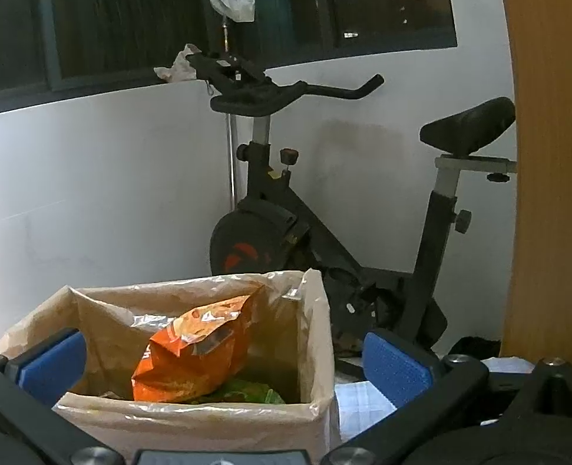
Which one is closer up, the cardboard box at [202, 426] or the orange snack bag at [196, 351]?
cardboard box
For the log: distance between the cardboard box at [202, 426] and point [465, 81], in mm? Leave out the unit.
1125
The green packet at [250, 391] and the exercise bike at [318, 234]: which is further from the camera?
exercise bike
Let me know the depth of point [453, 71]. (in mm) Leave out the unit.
1101
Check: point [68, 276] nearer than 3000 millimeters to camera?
Yep
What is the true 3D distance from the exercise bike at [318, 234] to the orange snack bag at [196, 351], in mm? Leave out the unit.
928
